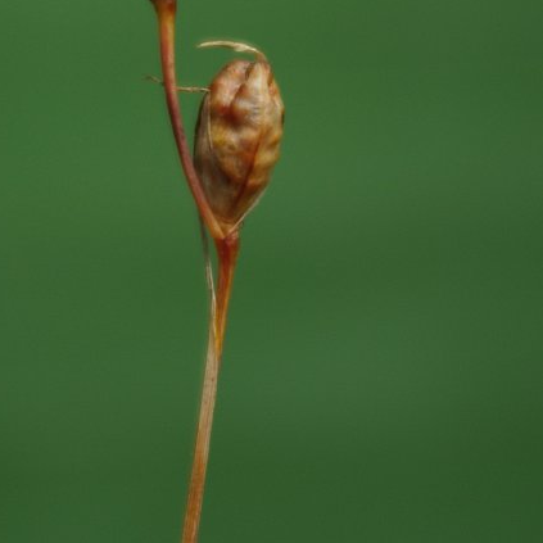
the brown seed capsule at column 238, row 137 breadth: 0.6 cm.
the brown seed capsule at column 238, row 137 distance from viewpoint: 12.9 cm.
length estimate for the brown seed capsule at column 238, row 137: 1.2 cm.
